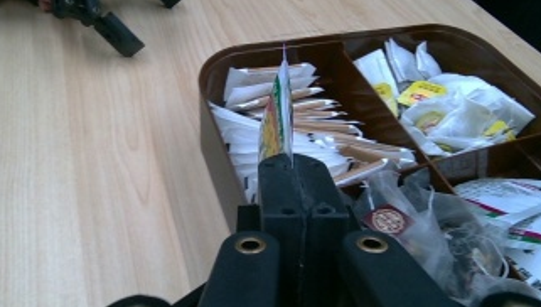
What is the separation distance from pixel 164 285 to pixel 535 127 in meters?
0.298

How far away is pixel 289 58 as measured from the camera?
0.288 metres

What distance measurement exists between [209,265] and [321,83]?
0.179 metres

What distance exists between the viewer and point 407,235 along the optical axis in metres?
0.190

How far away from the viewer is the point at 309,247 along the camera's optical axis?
0.260ft

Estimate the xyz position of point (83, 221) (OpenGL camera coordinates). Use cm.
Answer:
(-12.1, -4.4, -23.2)

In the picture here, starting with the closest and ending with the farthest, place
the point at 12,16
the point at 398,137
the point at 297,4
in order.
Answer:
the point at 398,137 < the point at 12,16 < the point at 297,4

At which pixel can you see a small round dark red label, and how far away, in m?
[388,220], 0.195 m

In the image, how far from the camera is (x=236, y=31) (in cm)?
38.9

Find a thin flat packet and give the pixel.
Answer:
(277, 112)

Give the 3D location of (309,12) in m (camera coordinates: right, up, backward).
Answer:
(0.045, 0.165, -0.432)

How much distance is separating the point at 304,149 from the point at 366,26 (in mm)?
267

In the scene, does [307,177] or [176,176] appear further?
[176,176]

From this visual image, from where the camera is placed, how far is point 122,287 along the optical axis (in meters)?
0.210

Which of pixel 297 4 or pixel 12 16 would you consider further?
pixel 297 4

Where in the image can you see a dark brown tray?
(214, 137)

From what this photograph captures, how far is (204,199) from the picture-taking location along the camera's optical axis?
0.255 metres

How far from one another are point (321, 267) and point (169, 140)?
0.225 m

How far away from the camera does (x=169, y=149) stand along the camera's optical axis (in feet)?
0.914

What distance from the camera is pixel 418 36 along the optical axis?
1.077 ft
